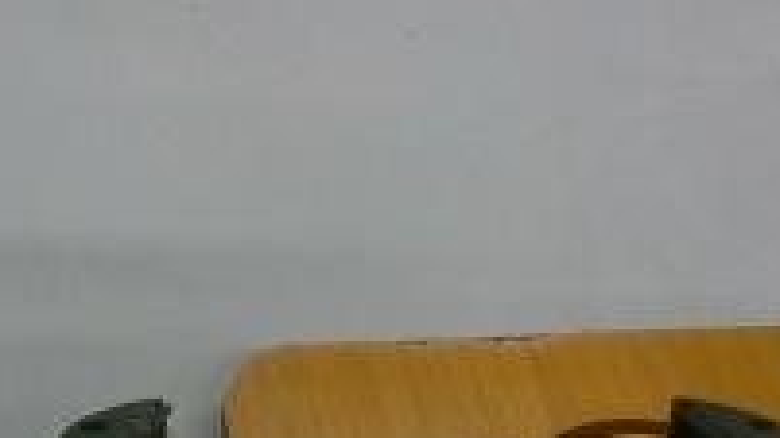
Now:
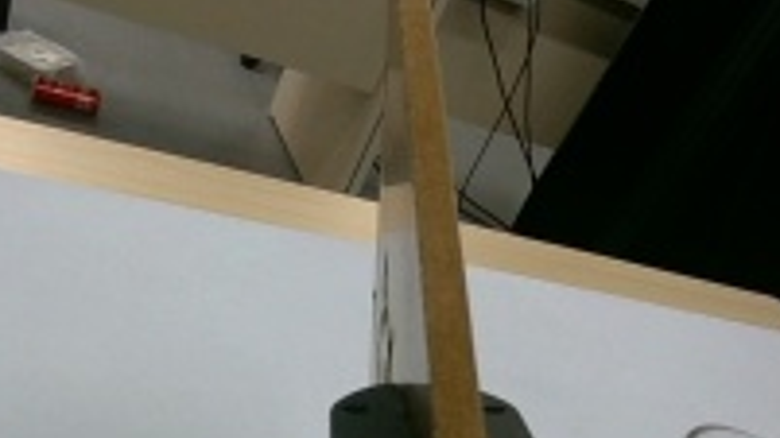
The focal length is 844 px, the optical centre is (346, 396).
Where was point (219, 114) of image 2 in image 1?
out of view
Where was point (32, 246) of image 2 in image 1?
out of view
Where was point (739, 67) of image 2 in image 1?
out of view
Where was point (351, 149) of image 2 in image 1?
out of view
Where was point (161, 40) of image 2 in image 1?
out of view
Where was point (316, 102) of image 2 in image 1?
out of view
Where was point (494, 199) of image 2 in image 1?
out of view
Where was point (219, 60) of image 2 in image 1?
out of view
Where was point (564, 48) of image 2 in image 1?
out of view
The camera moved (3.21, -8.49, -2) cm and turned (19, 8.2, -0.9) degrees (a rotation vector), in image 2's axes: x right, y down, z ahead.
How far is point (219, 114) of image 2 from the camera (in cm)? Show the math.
Same point in image 1: out of view, so can't triangulate
Depth by eye ≈ 222.4 cm
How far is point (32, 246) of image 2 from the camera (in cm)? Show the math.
Same point in image 1: out of view, so can't triangulate
Depth by eye ≈ 35.5 cm
